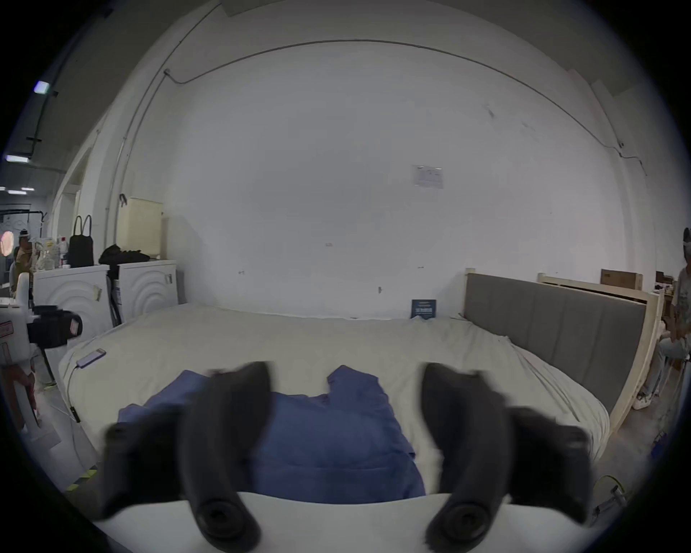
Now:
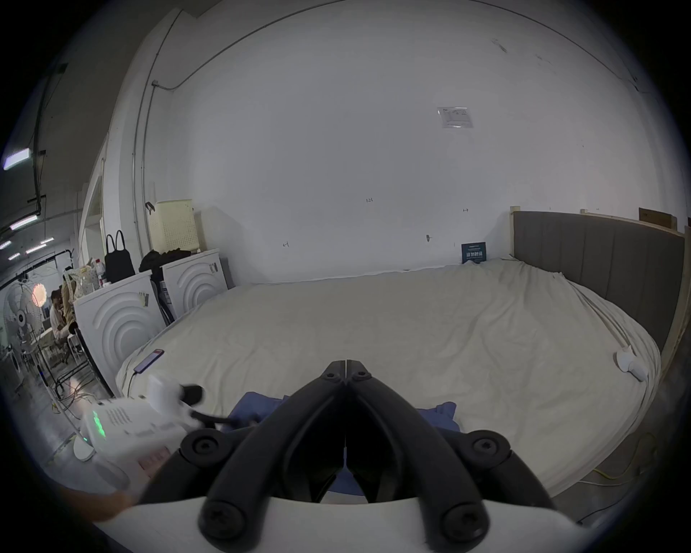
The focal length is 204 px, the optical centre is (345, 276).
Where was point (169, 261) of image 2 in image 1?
[127, 262]
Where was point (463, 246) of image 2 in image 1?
[413, 302]
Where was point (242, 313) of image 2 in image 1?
[185, 334]
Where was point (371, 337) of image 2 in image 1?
[301, 383]
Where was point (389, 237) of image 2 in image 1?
[342, 284]
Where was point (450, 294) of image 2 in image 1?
[389, 349]
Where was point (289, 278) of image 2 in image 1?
[239, 306]
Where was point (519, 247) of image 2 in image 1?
[469, 308]
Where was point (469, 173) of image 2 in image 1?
[431, 232]
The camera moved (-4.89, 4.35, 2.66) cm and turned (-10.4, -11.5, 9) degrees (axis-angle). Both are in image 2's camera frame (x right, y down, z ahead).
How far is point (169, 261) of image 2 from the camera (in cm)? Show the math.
Match in image 1: (127, 262)
Lens distortion: too large to triangulate
Depth by eye ~ 102.3 cm
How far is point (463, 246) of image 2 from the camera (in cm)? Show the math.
Match in image 1: (413, 302)
Lens distortion: too large to triangulate
Depth by eye ~ 117.6 cm
